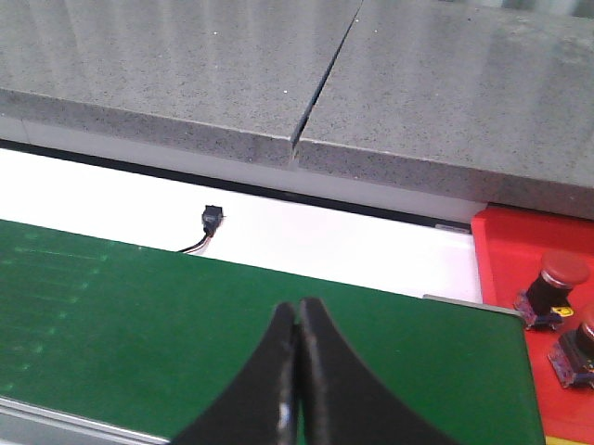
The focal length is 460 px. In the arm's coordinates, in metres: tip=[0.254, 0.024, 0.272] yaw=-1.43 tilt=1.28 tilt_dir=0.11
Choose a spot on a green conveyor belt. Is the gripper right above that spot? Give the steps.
Green conveyor belt: at (122, 334)
Going straight down, the gripper lands: below the image
Error right in the image ≈ -0.113 m
Error up in the image ≈ 0.135 m
Image right, in the arm's axes = (cos(yaw), sin(yaw)) = (cos(-1.43), sin(-1.43)) = (0.140, -0.990)
Image up, in the arm's axes = (-sin(yaw), cos(yaw)) = (0.990, 0.140)
Move = error right * image right + error up * image up = -0.113 * (0.140, -0.990) + 0.135 * (0.990, 0.140) = (0.118, 0.131) m
Target = tip + move = (0.254, 0.024) + (0.118, 0.131) = (0.372, 0.155) m
Length of the move = sqrt(0.118^2 + 0.131^2) = 0.176 m
Lined up (within 0.02 m)? 0.176 >= 0.02, so no
